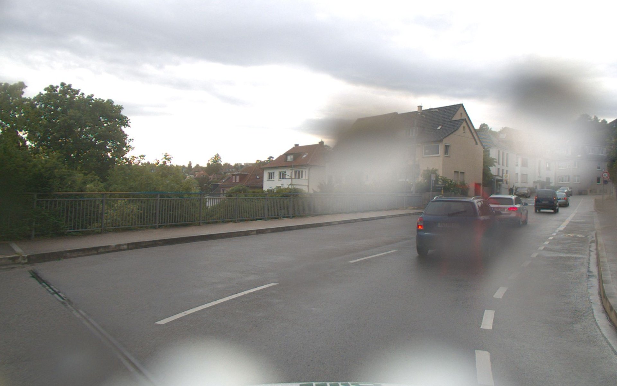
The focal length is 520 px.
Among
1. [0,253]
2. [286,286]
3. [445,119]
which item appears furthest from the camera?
[445,119]

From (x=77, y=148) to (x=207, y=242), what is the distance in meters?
23.7

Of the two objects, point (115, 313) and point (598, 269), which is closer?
point (115, 313)

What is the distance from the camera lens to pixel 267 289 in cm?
798

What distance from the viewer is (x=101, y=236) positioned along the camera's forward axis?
1488 cm

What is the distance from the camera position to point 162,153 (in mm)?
20929

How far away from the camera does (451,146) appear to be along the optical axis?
207 ft

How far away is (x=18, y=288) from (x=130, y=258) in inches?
161

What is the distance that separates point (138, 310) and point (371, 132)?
7129 cm

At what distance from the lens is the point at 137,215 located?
62.2 feet

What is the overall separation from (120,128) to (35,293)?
104 feet

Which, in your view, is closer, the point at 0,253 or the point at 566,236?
the point at 0,253

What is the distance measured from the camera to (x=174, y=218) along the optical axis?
61.9 feet

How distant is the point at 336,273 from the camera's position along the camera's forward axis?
9605mm

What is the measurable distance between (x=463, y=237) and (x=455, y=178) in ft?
178

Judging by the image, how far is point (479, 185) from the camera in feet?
232

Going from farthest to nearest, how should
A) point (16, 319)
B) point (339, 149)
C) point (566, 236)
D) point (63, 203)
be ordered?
point (339, 149) > point (566, 236) > point (63, 203) > point (16, 319)

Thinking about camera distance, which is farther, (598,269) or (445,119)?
(445,119)

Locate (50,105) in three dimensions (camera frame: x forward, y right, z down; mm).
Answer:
(35033, -17766, -5435)

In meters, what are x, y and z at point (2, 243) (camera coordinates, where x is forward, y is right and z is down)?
(12.62, -7.57, 1.25)

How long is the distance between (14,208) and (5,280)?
592cm

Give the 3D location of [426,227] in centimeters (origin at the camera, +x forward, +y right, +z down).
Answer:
(1185, 258, 81)

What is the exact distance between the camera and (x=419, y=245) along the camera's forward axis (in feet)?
39.4
